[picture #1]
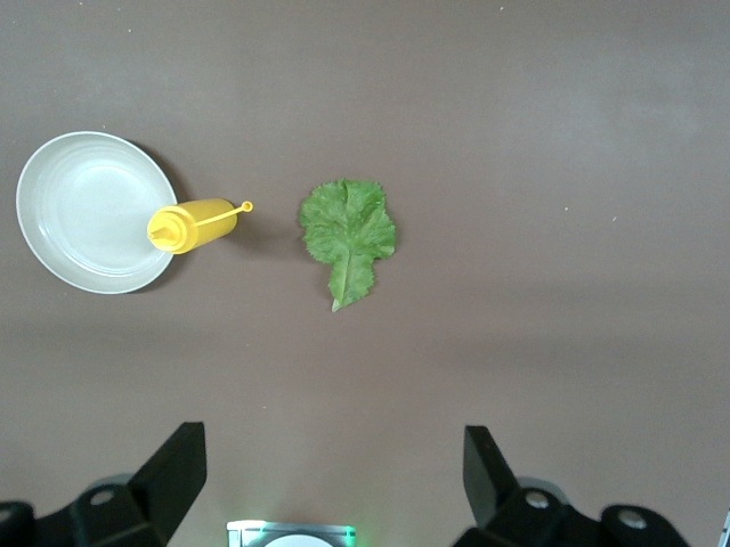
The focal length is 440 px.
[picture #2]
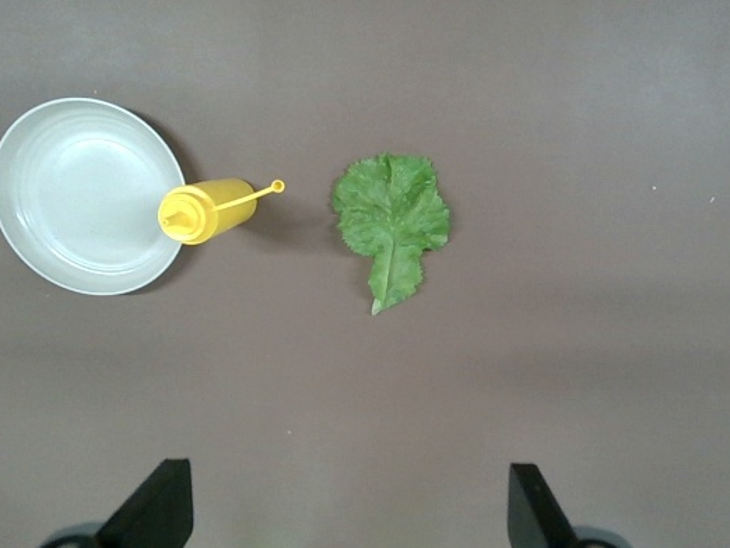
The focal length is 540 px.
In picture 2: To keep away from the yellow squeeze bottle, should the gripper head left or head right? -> Right.
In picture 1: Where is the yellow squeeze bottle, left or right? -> Left.
